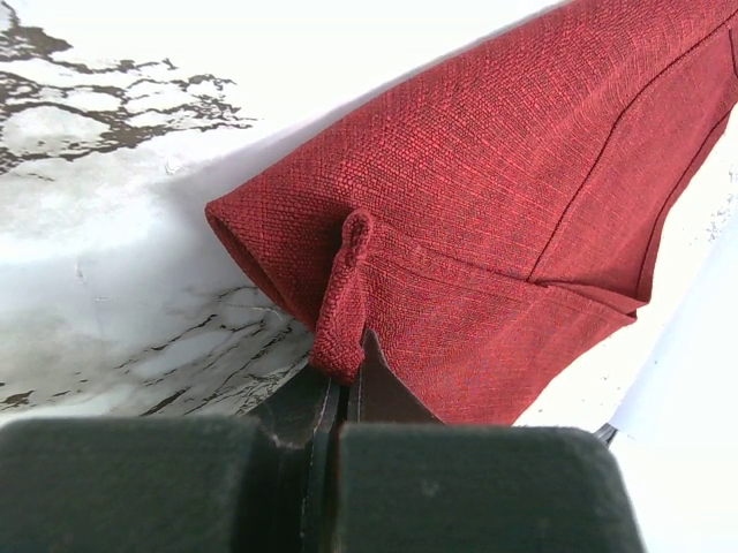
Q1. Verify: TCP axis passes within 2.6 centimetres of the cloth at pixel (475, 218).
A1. No

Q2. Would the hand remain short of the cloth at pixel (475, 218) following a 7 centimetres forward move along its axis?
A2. No

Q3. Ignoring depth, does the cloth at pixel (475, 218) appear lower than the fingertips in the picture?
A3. No

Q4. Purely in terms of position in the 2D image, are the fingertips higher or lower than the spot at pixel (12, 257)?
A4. Lower

